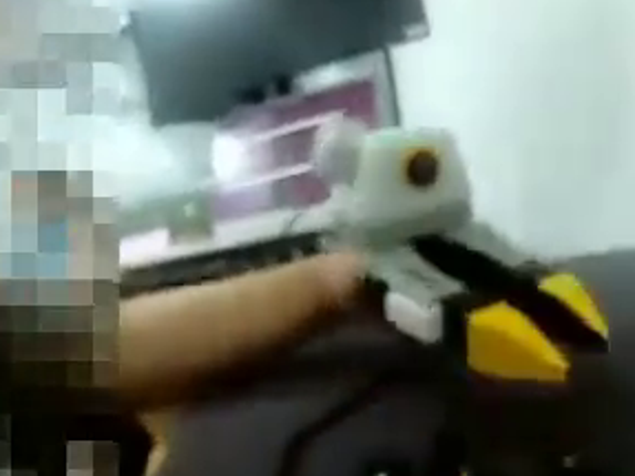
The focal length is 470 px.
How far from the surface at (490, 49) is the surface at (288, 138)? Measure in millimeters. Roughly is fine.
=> The distance separating the surface at (288, 138) and the surface at (490, 49) is roughly 647 mm.
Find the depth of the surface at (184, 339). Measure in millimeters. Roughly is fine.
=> The surface at (184, 339) appears at a camera distance of 309 mm.
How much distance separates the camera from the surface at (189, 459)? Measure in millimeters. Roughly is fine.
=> From the lens, the surface at (189, 459) is about 225 mm away.
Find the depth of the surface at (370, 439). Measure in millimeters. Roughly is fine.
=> Relative to the camera, the surface at (370, 439) sits at a depth of 213 mm.
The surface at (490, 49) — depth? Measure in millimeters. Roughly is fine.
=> From where the picture was taken, the surface at (490, 49) is about 1138 mm away.
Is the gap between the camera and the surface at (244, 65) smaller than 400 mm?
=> No
